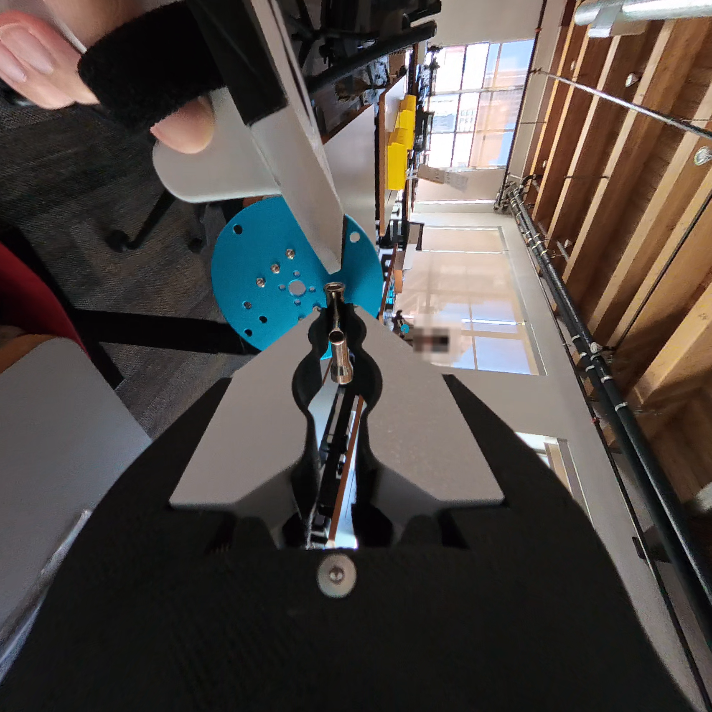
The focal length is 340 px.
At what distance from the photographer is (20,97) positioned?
124 mm

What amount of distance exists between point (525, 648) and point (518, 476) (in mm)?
31

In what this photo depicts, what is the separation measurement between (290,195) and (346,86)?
2.696 meters

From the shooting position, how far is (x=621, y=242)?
4403 millimetres

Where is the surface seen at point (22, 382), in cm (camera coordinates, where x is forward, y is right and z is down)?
(26.6, -27.5, 2.1)

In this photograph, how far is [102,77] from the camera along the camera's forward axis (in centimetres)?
8.7

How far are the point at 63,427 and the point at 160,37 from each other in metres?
0.346

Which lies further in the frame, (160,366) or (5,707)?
(160,366)

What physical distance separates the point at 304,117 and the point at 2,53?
0.324 ft

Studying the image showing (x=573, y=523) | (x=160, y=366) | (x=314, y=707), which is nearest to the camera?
(x=314, y=707)

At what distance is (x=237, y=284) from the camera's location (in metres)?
0.152

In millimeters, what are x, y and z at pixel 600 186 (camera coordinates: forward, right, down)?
(4342, 3096, -2173)

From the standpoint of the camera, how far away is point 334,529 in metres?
1.486

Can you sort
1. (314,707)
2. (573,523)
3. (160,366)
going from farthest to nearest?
(160,366)
(573,523)
(314,707)

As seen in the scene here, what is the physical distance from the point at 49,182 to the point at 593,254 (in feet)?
19.089

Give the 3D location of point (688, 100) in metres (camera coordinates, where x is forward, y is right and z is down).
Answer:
(3.398, 3.309, -2.562)

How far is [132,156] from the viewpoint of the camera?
1.102 metres

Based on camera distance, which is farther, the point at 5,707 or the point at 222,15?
the point at 222,15

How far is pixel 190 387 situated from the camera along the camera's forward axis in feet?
5.148

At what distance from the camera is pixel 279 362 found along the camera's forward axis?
0.100 metres

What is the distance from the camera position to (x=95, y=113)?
96.0 centimetres

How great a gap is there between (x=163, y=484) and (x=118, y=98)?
0.106m
